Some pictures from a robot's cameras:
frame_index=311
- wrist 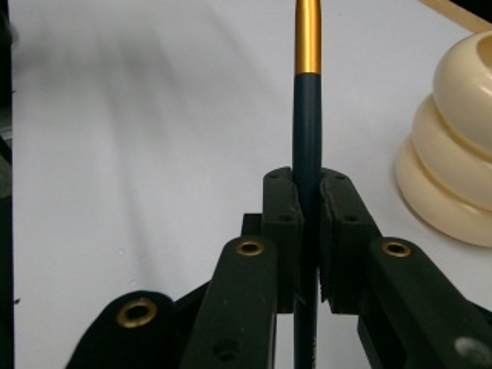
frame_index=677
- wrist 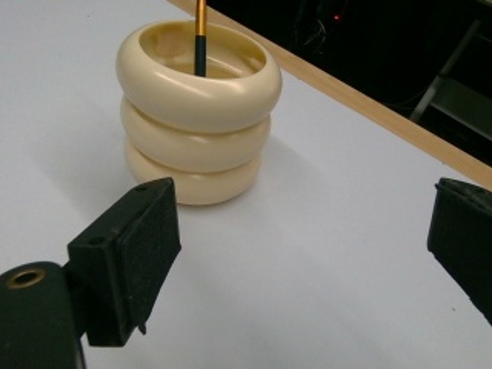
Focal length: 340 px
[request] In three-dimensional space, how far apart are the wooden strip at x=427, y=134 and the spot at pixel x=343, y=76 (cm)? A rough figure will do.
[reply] 151 centimetres.
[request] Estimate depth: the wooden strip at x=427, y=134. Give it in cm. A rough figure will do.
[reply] 43 centimetres.
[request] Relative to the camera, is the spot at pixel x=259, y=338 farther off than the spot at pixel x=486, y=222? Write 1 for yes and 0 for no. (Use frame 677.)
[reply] 1
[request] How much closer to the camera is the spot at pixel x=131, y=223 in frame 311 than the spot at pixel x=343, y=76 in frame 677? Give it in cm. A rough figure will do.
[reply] 159 centimetres.
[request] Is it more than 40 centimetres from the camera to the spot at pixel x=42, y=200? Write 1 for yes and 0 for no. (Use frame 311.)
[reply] 0
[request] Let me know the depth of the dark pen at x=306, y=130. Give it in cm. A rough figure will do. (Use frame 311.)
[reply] 9 centimetres.
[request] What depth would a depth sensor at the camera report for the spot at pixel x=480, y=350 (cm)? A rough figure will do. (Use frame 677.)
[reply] 20 centimetres.
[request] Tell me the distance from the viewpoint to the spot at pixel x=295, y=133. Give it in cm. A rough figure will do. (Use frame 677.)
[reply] 34 centimetres.
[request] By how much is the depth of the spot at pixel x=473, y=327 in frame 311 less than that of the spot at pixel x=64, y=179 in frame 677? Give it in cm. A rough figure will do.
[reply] 20 centimetres.
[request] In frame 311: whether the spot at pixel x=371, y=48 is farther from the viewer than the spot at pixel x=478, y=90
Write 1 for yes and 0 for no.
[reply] 1
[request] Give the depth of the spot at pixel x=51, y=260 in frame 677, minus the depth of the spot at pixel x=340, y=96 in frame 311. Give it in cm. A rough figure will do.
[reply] -10 centimetres.
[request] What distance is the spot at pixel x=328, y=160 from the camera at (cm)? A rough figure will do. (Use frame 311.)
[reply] 25 centimetres.
